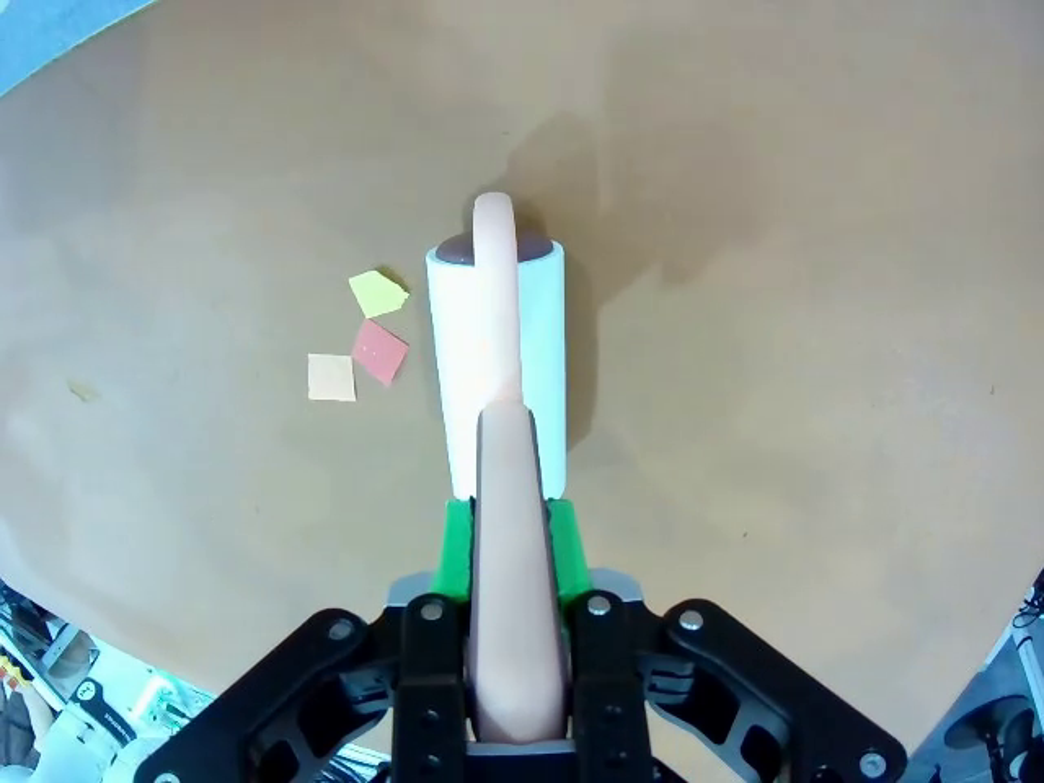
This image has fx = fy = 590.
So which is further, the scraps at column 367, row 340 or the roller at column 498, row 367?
The scraps.
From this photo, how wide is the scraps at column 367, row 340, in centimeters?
~2.6 cm.
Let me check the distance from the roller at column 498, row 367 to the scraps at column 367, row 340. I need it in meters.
~0.102 m.
